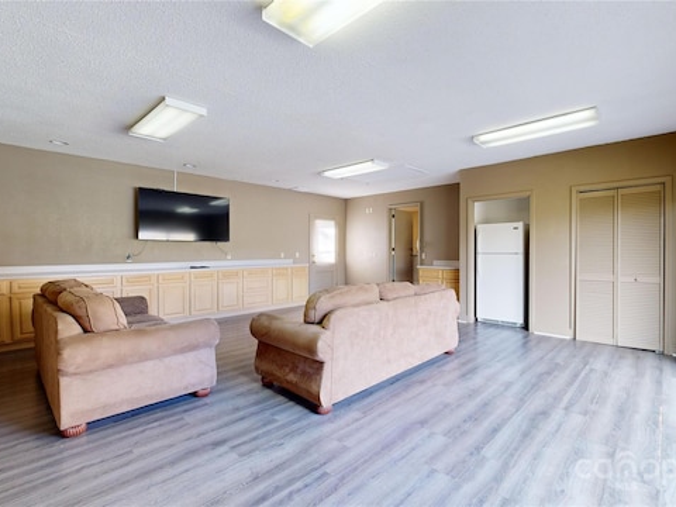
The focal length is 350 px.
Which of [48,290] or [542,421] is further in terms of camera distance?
[48,290]

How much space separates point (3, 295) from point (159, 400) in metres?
3.05

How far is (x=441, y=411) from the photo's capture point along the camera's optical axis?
250 cm

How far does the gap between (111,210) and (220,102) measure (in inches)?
132

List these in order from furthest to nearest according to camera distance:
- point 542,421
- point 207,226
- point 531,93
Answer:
point 207,226, point 531,93, point 542,421

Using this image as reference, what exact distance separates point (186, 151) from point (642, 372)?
5.75 m

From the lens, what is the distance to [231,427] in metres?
2.44

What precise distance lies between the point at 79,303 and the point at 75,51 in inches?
65.1

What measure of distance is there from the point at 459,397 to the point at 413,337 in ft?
2.29

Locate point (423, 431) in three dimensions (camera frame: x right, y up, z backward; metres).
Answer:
(0.58, -1.18, -2.25)

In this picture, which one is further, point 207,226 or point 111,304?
point 207,226

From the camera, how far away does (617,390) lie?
2.68 m

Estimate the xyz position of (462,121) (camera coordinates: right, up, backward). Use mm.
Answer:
(1276, 1328, -3387)

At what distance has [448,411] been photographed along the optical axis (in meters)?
2.49

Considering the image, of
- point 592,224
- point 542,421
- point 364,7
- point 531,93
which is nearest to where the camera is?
point 364,7

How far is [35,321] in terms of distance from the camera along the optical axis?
11.6 ft

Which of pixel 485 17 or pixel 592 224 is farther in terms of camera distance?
pixel 592 224

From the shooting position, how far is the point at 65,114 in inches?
142

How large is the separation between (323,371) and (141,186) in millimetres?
4732

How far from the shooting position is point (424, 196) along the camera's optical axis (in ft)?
23.2

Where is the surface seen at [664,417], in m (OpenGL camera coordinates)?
(2.32, -1.17, -2.23)

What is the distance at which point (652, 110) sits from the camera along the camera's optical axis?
2.93 meters

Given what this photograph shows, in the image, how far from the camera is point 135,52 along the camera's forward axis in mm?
2420
